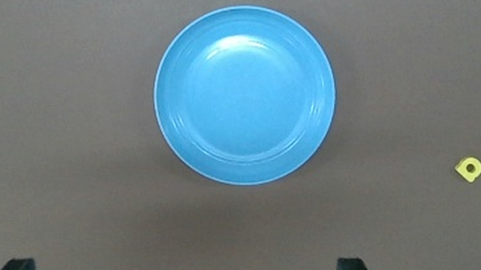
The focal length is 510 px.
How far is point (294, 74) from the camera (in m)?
0.57
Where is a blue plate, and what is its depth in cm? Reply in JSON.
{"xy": [244, 81], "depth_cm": 57.3}
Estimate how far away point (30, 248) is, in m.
0.60
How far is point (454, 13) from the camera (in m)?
0.57
